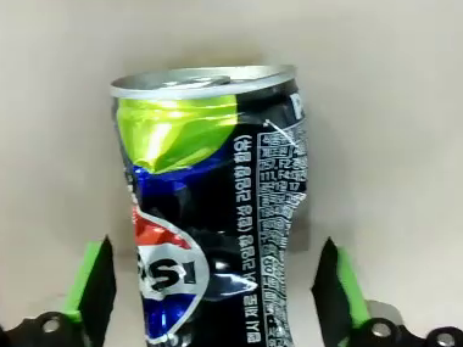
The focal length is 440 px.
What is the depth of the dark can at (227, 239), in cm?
11.6
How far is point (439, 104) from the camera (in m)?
0.153
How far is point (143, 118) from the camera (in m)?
0.104
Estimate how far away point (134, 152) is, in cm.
10.8
